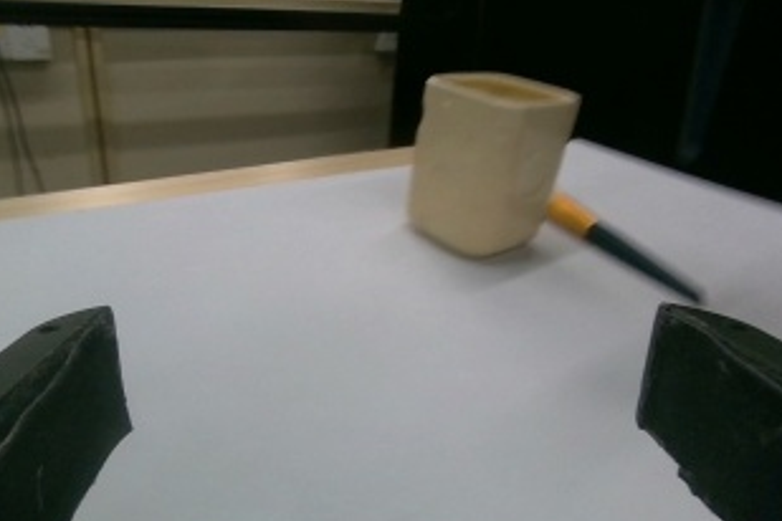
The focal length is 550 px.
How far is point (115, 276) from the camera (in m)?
0.328
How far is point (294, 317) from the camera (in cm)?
31.0
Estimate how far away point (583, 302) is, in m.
0.352
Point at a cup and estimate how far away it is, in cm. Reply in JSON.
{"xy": [489, 165], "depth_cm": 34.8}
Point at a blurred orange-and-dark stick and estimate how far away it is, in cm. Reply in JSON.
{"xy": [618, 241], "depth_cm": 40.7}
